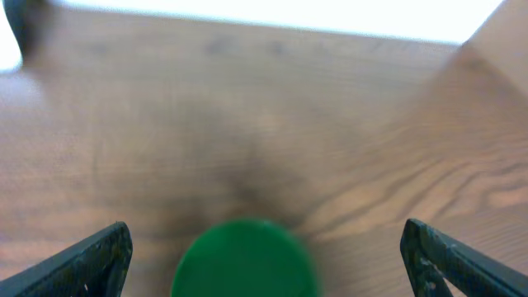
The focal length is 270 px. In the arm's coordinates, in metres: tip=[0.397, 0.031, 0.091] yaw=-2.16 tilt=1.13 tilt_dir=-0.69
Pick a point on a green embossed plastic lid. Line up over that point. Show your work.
Green embossed plastic lid: pixel (246, 260)
Where the gripper would land: (246, 269)
Error right in the image ~ 0.000 m
Error up in the image ~ 0.004 m
Image right, in the arm's axes = (cos(yaw), sin(yaw)) = (cos(-2.16), sin(-2.16)) = (-0.556, -0.831)
Image up, in the arm's axes = (-sin(yaw), cos(yaw)) = (0.831, -0.556)
Move = error right * image right + error up * image up = 0.000 * (-0.556, -0.831) + 0.004 * (0.831, -0.556) = (0.003, -0.002) m
Target = tip + move = (0.397, 0.031) + (0.003, -0.002) = (0.400, 0.029) m
Distance to move = sqrt(0.003**2 + (-0.002)**2) = 0.004 m
Already lined up (within 0.02 m)? 0.004 < 0.02, so yes
